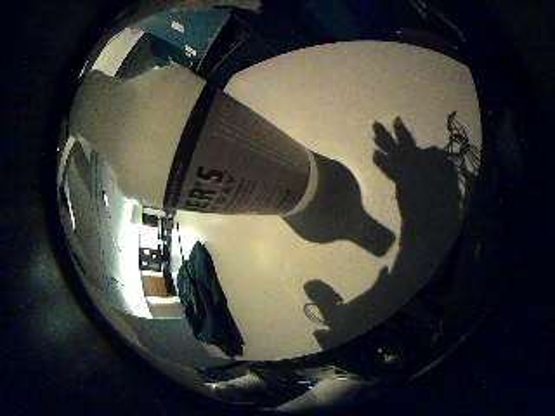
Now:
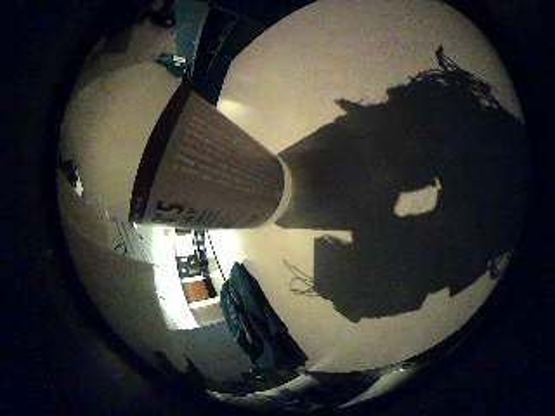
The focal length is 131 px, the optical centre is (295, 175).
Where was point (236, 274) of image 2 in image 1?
[196, 251]
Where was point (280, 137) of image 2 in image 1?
hidden
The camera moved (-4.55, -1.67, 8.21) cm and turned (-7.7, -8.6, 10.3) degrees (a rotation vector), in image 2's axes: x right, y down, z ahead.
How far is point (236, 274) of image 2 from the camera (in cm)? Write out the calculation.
In image 1: (196, 251)
Lens distortion: too large to triangulate
Estimated depth ≈ 20.5 cm
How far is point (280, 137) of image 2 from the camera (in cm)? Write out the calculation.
In image 1: hidden, so can't triangulate
Estimated depth ≈ 14.7 cm
